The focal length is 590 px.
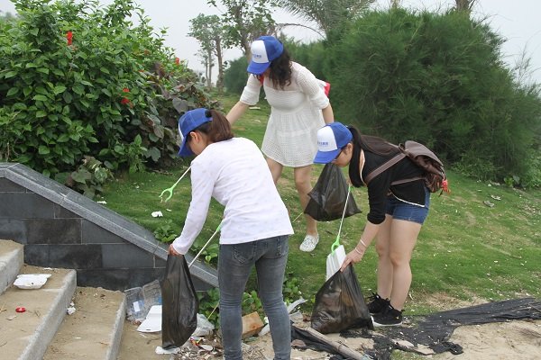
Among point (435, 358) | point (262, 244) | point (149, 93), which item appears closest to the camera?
point (262, 244)

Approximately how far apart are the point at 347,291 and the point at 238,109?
1.74 metres

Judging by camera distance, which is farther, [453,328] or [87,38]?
[87,38]

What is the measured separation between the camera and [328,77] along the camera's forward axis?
14.5 m

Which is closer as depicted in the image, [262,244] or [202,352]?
[262,244]

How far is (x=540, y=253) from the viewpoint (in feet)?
21.1

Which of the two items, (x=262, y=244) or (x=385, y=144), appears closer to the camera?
(x=262, y=244)

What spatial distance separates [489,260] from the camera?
19.5 ft

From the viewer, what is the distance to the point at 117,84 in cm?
548

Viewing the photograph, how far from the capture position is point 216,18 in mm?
21375

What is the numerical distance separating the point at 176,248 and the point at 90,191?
215cm

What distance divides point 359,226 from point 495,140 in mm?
5470

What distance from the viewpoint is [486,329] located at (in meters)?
4.32

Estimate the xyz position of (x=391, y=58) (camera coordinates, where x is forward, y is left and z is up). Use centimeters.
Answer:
(1078, -221, 221)

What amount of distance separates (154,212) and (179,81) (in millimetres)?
3864

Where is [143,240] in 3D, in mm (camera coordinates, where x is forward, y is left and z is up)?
(4195, 897, -431)

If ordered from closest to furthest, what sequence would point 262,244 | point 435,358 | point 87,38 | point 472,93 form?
point 262,244
point 435,358
point 87,38
point 472,93

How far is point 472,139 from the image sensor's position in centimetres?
1084

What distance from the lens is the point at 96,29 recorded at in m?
5.86

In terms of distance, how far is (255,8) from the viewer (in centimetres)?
1662

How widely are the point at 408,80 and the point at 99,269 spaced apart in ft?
25.8

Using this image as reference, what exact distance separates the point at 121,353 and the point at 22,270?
0.93 meters

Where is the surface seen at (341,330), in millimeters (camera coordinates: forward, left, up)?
(4082, -488, -1040)
